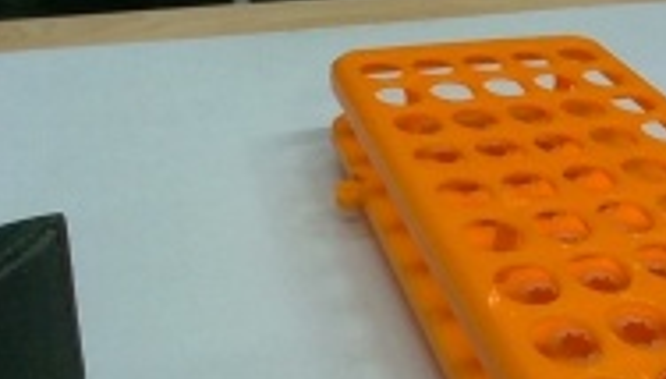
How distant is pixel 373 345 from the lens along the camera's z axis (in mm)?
254

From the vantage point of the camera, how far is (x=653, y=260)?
22.4 cm

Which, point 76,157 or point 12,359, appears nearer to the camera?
point 12,359

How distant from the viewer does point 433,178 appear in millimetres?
249

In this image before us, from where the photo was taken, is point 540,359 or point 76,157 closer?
point 540,359

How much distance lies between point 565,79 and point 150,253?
0.589ft

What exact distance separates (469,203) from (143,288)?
119mm

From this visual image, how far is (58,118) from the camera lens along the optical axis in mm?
372

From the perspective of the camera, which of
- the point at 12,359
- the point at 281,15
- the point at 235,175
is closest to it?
the point at 12,359

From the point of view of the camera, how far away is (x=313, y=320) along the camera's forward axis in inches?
10.35

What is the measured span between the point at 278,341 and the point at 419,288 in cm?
5.1

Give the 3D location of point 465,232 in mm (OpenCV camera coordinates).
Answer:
(40, 13, 226)

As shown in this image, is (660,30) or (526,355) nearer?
(526,355)

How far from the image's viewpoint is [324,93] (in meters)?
0.398

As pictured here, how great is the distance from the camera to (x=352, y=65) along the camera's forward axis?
0.317 meters

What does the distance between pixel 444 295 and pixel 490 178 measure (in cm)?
5.1

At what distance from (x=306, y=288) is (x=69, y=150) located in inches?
5.55

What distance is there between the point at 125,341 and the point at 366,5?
0.359 metres

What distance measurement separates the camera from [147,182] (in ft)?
1.086

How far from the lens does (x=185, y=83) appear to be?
404 mm

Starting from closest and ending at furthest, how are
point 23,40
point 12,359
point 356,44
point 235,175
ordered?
point 12,359 → point 235,175 → point 356,44 → point 23,40

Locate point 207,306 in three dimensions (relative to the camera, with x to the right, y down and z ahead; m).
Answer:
(-0.043, 0.041, 0.269)

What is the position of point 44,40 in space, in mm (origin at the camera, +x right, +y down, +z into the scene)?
(-176, -91, 486)
